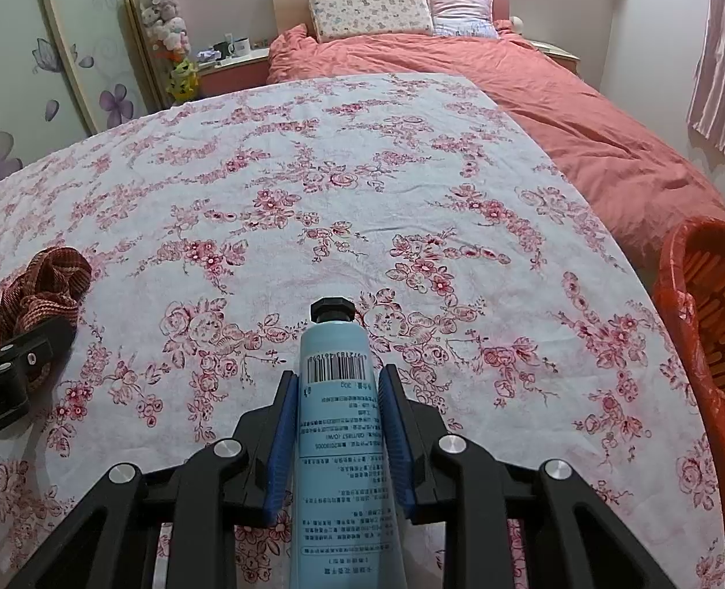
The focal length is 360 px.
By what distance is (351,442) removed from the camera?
9.1 centimetres

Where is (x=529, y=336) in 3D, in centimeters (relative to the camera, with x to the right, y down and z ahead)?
(7.1, 1.8, 13.9)

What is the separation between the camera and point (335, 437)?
9.2cm

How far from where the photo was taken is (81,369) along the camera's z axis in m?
0.13

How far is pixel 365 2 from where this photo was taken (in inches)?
56.67

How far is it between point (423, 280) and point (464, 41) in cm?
193.5

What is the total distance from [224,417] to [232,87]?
201.0 cm

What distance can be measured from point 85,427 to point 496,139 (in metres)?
0.32

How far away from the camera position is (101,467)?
10.5cm

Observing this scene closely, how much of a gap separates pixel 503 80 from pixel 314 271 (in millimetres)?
1371

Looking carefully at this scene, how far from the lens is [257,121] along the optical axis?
28.4 centimetres

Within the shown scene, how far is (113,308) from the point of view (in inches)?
6.12

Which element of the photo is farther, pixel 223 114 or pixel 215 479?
pixel 223 114

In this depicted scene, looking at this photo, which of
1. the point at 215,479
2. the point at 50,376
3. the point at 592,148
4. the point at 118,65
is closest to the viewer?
the point at 215,479

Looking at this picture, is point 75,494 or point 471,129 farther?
point 471,129

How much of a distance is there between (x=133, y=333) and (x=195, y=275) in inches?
1.73

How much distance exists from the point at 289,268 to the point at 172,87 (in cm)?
220.2

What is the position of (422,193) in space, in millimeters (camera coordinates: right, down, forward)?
(36, -59, 202)

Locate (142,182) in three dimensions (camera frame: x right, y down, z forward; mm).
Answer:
(-174, -89, 234)

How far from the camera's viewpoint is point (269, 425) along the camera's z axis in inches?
3.21

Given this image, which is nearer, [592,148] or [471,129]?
[471,129]

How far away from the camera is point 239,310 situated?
15.3 centimetres

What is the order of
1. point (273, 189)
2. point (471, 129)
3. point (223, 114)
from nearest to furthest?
point (273, 189) < point (471, 129) < point (223, 114)
